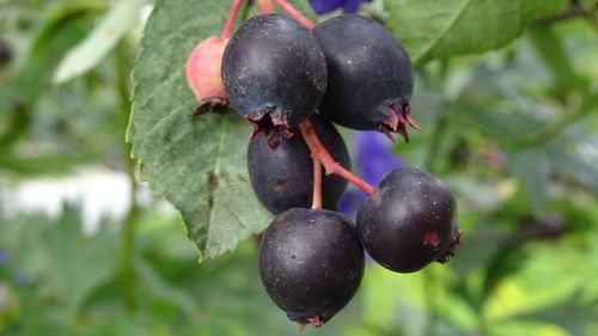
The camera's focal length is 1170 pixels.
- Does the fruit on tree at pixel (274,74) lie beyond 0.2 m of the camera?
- no
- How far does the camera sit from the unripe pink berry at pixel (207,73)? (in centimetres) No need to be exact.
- Roughly 12 cm from the viewpoint.
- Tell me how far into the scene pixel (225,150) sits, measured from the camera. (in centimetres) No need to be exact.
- I'd estimate 13 cm.
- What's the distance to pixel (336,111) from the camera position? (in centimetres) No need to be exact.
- Estimated at 12 cm.
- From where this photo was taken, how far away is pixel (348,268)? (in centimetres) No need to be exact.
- I'd say 11 cm.
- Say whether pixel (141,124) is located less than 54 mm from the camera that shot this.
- no
